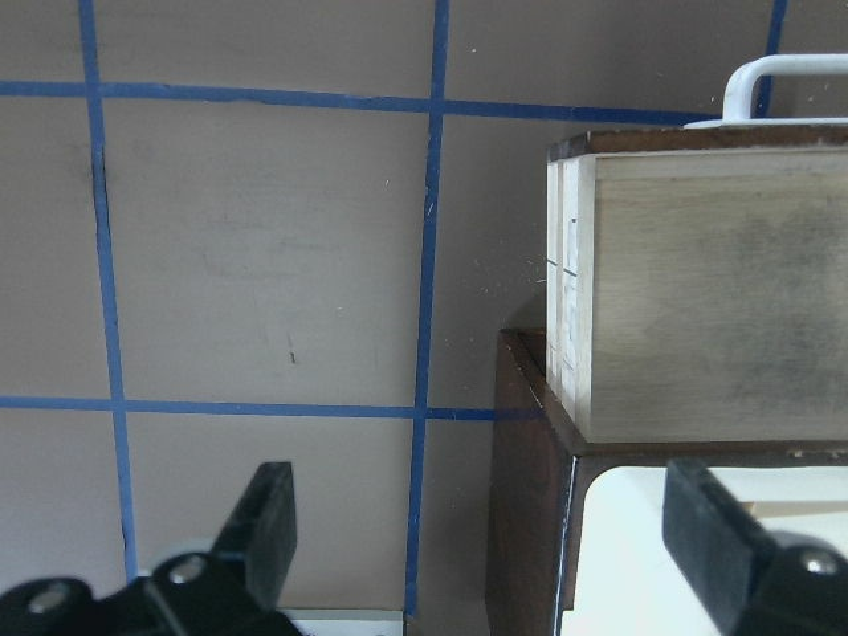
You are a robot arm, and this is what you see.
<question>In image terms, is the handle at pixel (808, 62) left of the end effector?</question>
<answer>No.</answer>
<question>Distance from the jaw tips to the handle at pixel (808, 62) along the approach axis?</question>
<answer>0.170 m.</answer>
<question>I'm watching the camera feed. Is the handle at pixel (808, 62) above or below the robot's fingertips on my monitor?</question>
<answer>Above.</answer>
